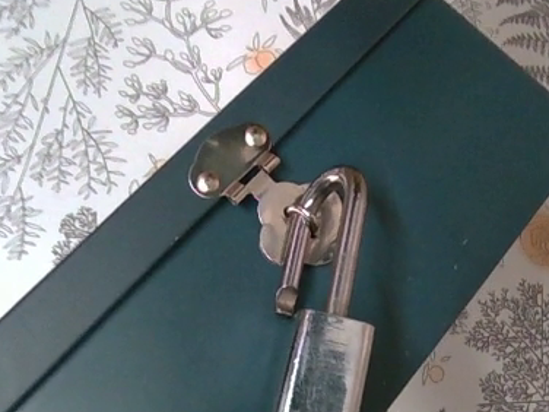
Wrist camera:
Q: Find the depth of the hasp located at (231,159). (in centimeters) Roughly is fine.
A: 13 centimeters
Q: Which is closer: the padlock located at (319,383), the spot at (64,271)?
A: the padlock located at (319,383)
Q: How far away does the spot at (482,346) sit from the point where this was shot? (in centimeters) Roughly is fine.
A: 26 centimeters
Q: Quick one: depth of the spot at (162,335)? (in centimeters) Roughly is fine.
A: 12 centimeters
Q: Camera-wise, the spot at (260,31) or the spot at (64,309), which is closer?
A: the spot at (64,309)
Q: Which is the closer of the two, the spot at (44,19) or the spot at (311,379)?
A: the spot at (311,379)
